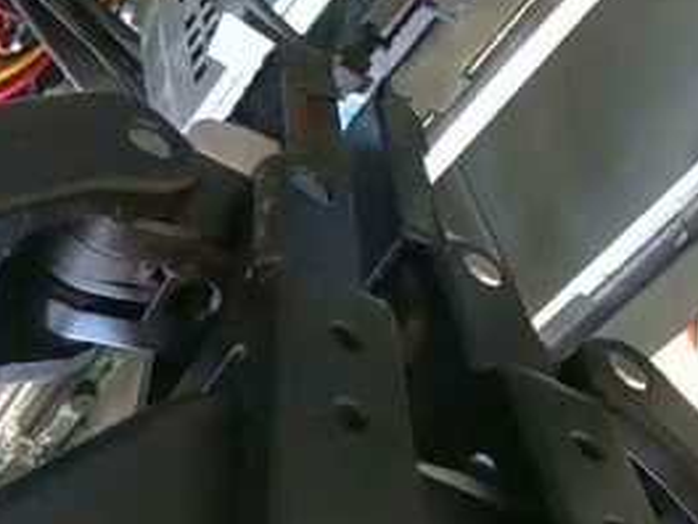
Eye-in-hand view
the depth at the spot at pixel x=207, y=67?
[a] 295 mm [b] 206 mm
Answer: [b] 206 mm
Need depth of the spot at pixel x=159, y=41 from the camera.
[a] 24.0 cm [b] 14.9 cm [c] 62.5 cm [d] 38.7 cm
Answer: [a] 24.0 cm
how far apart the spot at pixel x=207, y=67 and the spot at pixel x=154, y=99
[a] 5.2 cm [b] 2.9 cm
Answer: [b] 2.9 cm
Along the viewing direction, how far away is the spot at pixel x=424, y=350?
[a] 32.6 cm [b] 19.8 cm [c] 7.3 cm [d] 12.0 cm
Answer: [d] 12.0 cm
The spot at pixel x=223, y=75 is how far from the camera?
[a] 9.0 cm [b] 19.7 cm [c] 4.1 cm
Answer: [b] 19.7 cm
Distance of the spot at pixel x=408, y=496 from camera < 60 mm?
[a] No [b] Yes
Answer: [a] No
